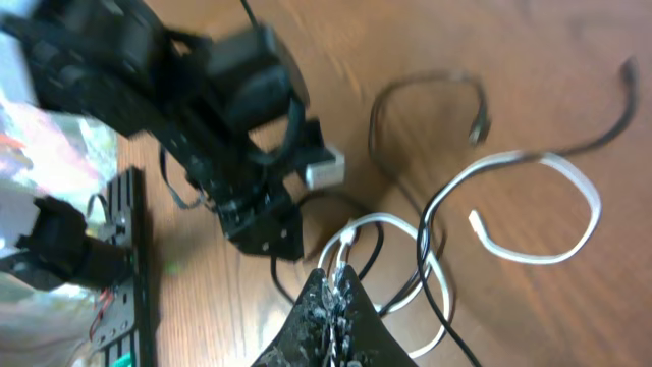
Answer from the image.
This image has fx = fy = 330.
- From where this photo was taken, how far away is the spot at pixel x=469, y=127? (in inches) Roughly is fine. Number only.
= 15
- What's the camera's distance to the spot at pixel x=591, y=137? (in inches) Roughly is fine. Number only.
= 12
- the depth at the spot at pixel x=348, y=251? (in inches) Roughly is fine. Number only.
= 14
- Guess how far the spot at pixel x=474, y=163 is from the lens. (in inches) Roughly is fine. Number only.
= 14
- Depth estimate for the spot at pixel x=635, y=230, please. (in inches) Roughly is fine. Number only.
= 10
